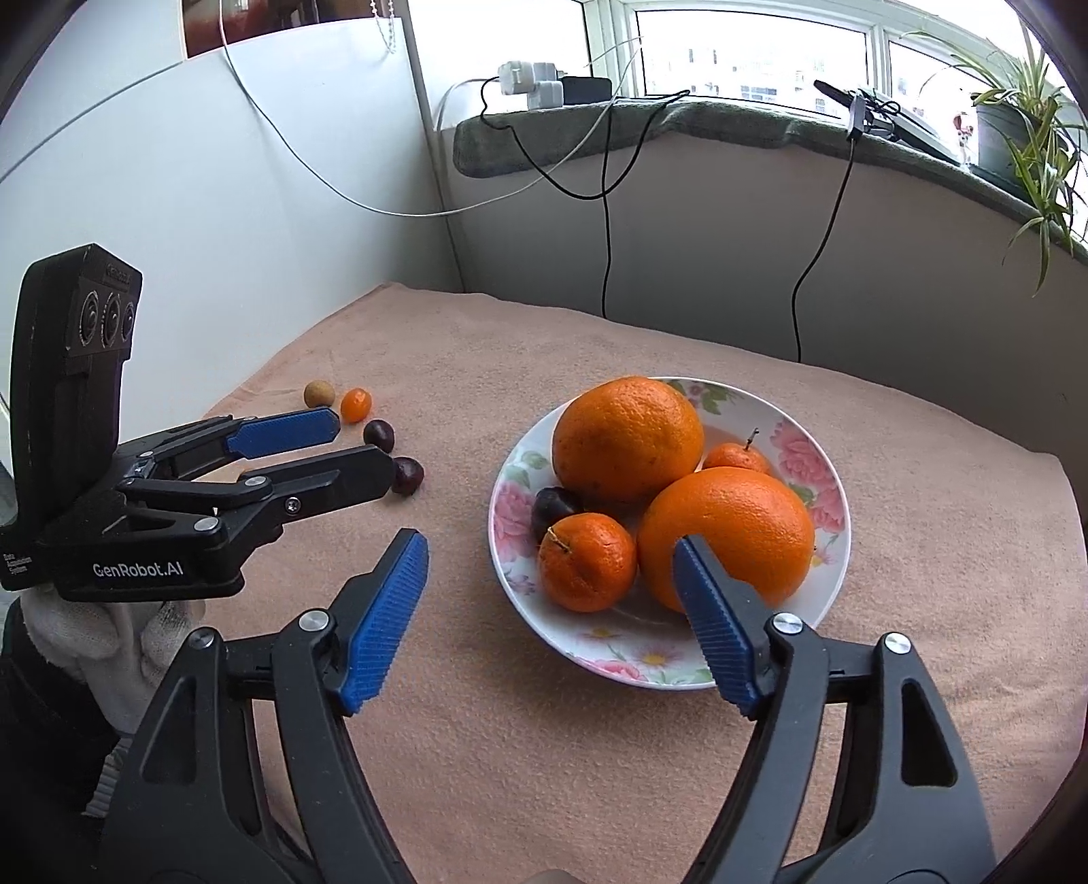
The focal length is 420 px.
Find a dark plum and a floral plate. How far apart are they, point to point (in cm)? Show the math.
Dark plum: at (553, 505), depth ≈ 18.5 cm
Floral plate: at (827, 477), depth ≈ 18.1 cm
Offset in the image plane ≈ 14.3 cm
Depth offset = 18.5 - 18.1 = 0.4 cm
Straight-line distance = sqrt(offset in the image plane^2 + depth offset^2) = sqrt(14.3^2 + 0.4^2) = 14.3 cm
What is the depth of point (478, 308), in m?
0.415
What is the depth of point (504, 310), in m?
0.403
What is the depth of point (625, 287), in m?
0.480
